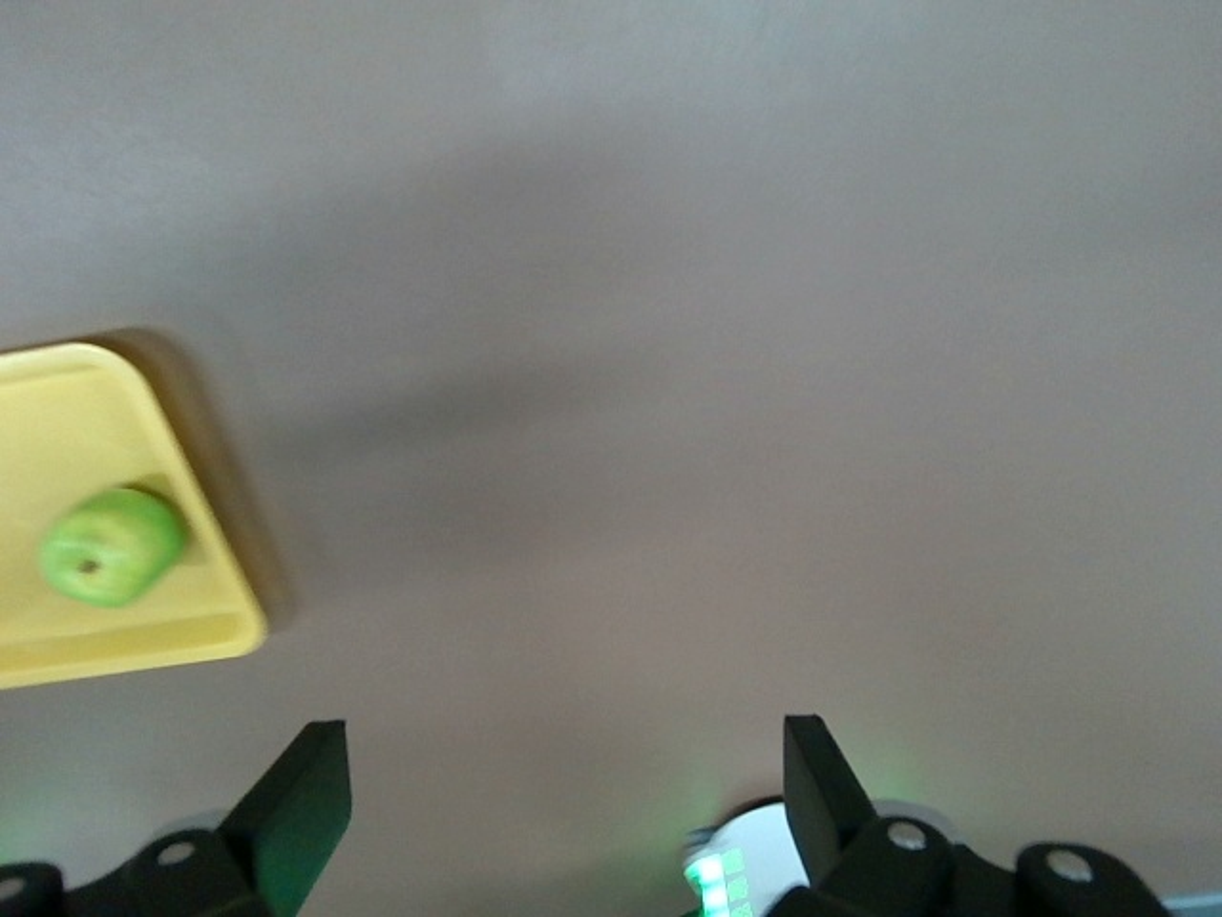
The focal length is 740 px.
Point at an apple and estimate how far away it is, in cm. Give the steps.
Position in the image: (111, 545)
Edges: (74, 509), (151, 586)
Apparent size = sqrt((151 - 74)**2 + (586 - 509)**2) = 109 px
Actual size ~ 7.1 cm
Depth = focal length * actual size / apparent size = 740 * 7.1 / 109 = 48.2 cm
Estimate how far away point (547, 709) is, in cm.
65.1
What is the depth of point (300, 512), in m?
0.560
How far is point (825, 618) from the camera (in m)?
0.600
